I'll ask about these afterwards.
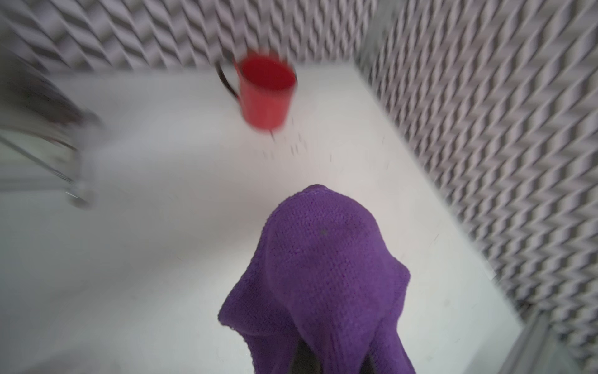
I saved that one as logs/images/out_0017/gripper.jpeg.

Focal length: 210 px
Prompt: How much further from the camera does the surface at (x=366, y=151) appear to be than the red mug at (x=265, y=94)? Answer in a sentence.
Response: My estimate is 15 cm.

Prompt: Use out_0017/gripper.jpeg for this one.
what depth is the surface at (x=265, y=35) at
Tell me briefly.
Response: Somewhere near 43 cm.

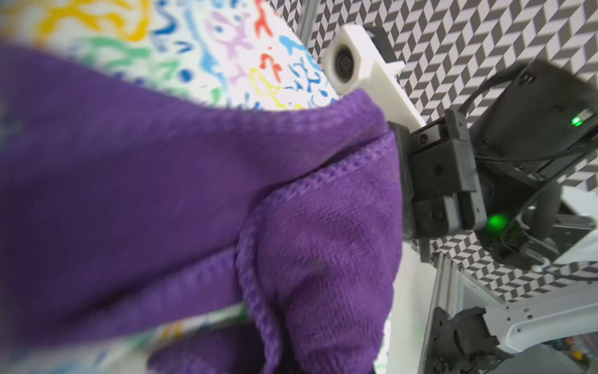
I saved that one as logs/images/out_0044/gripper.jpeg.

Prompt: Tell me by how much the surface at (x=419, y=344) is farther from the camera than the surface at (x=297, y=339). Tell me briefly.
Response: About 39 cm.

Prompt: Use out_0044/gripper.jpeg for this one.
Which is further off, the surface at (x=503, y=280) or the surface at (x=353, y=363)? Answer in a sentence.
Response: The surface at (x=503, y=280) is more distant.

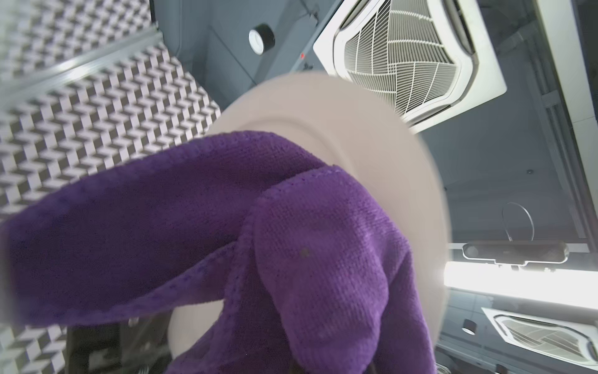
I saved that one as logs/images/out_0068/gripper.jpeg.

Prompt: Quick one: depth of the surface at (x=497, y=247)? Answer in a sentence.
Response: I'd estimate 37 cm.

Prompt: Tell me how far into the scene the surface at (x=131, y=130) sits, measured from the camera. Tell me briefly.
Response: Estimated at 58 cm.

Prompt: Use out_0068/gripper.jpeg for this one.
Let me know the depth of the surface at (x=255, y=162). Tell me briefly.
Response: Roughly 7 cm from the viewpoint.

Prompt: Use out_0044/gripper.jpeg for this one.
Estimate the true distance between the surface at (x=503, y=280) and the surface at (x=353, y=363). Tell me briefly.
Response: Looks like 82 cm.

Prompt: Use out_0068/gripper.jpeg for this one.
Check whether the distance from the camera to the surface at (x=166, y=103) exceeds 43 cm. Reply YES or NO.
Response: YES

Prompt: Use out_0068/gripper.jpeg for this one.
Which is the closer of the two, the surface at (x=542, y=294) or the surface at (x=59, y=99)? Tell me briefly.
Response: Should be the surface at (x=542, y=294).

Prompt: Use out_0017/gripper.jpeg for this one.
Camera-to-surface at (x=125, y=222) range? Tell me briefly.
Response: Roughly 27 cm.

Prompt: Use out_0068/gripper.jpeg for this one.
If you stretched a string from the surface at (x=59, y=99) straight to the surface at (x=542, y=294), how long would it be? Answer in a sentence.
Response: I get 106 cm.

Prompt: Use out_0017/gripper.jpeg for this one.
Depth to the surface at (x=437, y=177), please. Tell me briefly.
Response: Around 52 cm.

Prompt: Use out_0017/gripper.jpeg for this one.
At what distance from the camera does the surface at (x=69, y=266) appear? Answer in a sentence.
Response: I'd say 24 cm.

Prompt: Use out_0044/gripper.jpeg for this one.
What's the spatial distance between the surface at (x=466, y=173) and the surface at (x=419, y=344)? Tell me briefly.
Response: Approximately 51 cm.

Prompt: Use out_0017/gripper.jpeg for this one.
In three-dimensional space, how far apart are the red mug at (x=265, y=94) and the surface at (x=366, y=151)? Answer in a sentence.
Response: My estimate is 25 cm.

